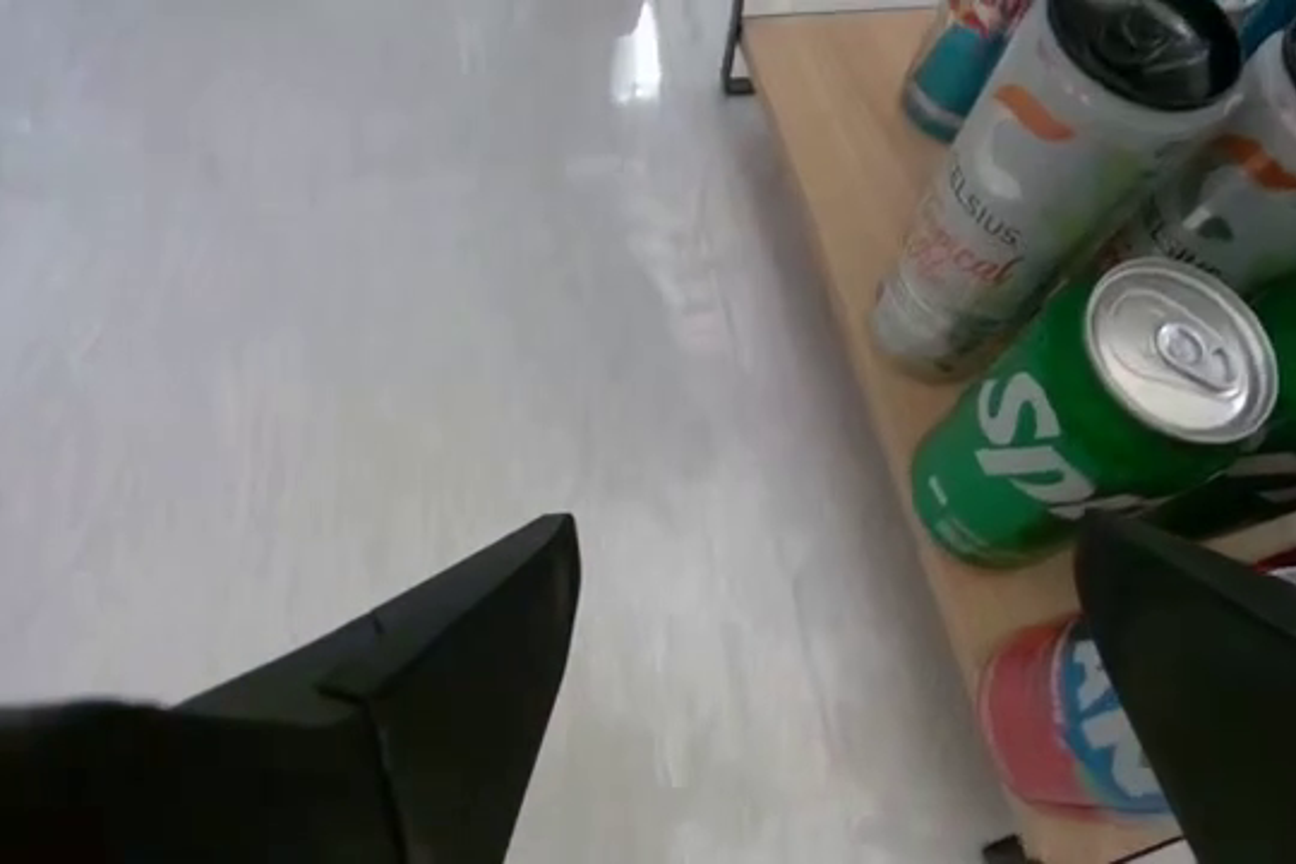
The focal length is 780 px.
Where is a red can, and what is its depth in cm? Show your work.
Location: (1059, 733)
Edge pixels: (1015, 637), (1095, 814)
Span in pixels = sqrt((1095 - 1015)^2 + (814 - 637)^2) = 194 px
Real span: about 5.8 cm
Depth = focal length * real span / span in pixels = 780 * 5.8 / 194 = 23.3 cm
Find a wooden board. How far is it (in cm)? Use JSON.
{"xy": [824, 58], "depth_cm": 39.3}
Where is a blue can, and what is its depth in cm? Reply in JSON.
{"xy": [958, 56], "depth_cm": 33.9}
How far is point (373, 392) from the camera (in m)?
0.337
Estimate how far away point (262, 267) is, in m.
0.354
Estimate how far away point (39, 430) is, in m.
0.307
